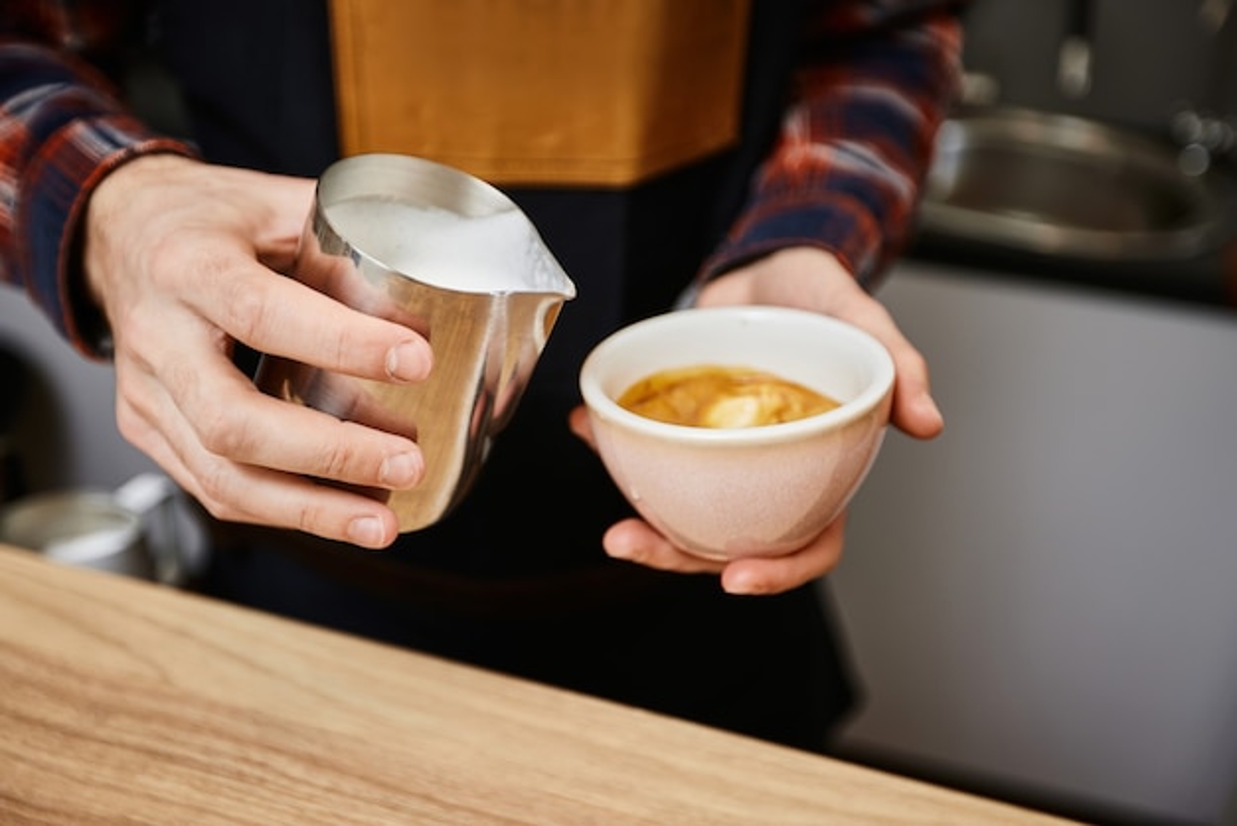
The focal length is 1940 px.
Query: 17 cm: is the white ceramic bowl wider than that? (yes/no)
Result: No.
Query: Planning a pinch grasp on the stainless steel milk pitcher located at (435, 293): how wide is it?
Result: About 9.2 cm.
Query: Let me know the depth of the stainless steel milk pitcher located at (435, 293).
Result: About 53.1 cm.
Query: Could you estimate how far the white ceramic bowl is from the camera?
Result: About 58.8 cm.
